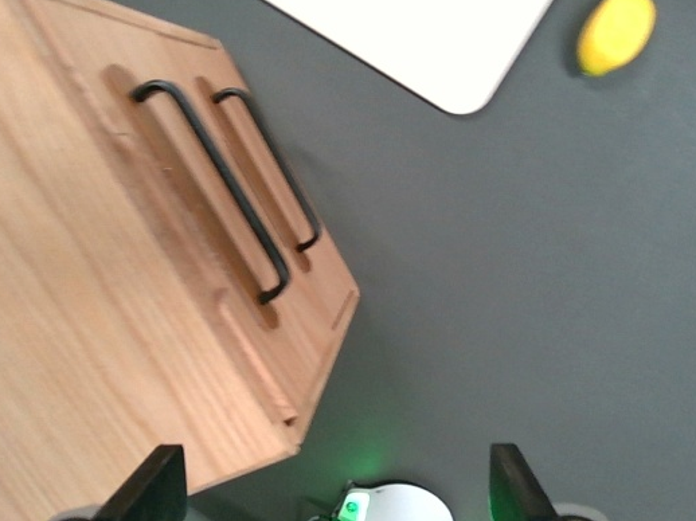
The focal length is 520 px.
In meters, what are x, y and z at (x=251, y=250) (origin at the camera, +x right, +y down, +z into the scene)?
(-0.076, -0.008, 0.414)

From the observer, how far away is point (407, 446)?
708 mm

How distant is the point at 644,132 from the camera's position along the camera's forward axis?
1.790ft

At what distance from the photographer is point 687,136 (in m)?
0.539

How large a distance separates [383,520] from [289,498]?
0.523ft

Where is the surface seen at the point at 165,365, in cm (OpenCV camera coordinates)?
(-11.8, 6.9, 33.8)

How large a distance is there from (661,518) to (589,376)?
0.243 m

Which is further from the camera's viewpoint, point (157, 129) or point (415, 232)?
point (415, 232)

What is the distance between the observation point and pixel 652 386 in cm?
62.4

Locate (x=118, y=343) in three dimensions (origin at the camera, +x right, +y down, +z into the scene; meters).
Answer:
(-0.149, 0.054, 0.339)

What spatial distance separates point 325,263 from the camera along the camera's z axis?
0.581 metres

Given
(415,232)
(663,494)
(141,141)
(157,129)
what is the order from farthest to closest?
(663,494) > (415,232) > (157,129) > (141,141)

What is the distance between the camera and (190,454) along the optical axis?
355mm

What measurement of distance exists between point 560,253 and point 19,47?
1.767 feet

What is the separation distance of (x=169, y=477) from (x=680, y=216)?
0.609 metres

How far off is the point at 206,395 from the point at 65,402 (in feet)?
0.352

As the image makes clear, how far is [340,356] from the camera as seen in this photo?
687 mm

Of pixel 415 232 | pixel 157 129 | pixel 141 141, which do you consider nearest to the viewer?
pixel 141 141

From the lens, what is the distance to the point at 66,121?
0.303 meters

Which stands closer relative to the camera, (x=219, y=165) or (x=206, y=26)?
(x=219, y=165)

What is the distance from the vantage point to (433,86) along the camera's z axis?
0.568 metres

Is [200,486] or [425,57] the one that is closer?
[200,486]

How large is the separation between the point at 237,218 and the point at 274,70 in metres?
0.258
